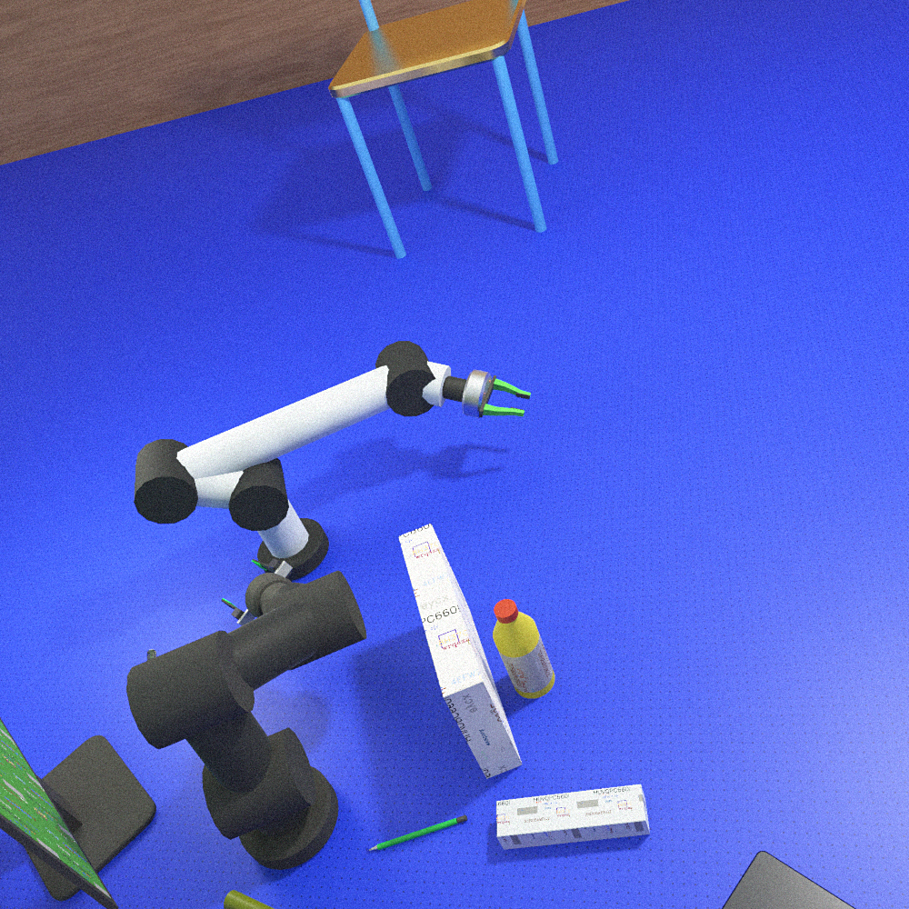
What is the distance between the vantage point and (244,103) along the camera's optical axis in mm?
3857

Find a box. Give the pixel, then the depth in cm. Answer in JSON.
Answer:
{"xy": [458, 654], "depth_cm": 107.4}

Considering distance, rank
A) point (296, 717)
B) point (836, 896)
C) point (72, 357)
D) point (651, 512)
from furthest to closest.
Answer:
point (72, 357)
point (651, 512)
point (296, 717)
point (836, 896)

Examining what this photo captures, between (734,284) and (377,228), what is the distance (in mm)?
1094

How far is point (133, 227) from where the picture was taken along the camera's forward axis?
3103 mm

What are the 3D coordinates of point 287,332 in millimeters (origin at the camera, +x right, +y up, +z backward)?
(-418, 306, -2211)

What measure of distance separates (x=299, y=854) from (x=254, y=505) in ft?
1.774

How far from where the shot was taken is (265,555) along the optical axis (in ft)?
5.108

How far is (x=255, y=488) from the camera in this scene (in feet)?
4.644

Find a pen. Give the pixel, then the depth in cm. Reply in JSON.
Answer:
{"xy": [419, 833], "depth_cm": 112.1}

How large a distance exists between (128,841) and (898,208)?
1836mm

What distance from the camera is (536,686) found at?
1.208 meters

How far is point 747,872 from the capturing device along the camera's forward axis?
971 millimetres

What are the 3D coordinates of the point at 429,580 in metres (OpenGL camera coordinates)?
(-0.033, -0.168, -1.178)

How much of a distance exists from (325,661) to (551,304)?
3.160 feet

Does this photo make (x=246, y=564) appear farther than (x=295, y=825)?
Yes

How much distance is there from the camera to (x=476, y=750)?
43.82 inches

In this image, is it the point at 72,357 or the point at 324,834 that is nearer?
the point at 324,834

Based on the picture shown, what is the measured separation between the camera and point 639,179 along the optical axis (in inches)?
89.16
